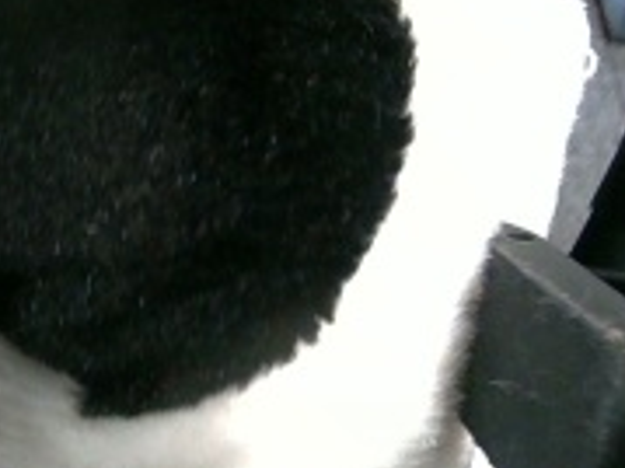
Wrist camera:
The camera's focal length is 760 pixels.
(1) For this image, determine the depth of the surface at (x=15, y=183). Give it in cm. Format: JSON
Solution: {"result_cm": 6}
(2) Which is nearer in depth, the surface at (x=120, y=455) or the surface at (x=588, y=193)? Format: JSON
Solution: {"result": "surface at (x=120, y=455)"}
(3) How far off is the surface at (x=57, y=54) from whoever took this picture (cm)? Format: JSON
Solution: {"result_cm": 7}
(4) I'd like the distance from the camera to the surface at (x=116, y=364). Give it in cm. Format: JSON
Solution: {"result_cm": 7}
